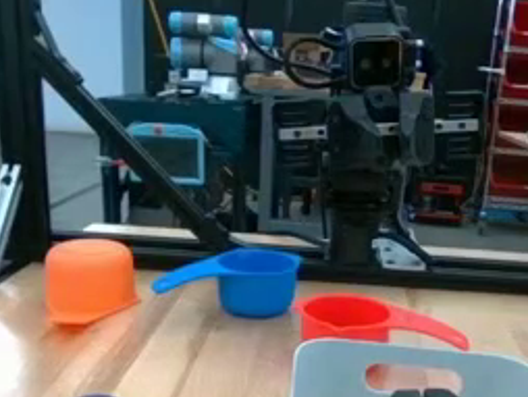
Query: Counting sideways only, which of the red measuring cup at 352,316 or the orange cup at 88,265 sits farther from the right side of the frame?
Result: The orange cup
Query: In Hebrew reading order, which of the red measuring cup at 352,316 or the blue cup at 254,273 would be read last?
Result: The blue cup
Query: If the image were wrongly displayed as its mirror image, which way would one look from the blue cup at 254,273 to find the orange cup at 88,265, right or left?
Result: Right
